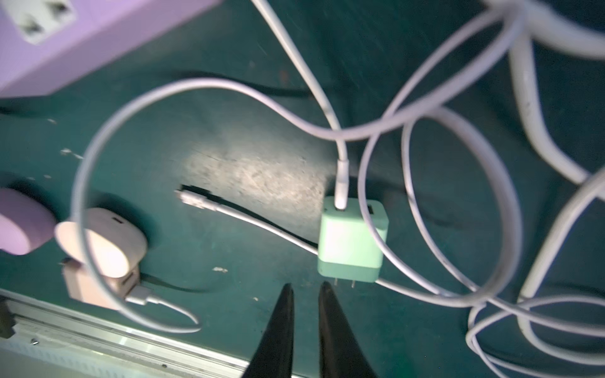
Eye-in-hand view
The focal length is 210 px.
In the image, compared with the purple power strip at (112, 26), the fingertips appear lower.
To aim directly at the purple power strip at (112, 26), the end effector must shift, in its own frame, up.
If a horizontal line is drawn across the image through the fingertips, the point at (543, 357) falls below it.
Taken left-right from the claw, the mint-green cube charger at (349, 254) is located 3 centimetres to the right.
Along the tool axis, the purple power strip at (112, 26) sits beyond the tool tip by 6 centimetres.
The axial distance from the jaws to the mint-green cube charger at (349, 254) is 4 centimetres.
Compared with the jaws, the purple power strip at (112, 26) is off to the left.
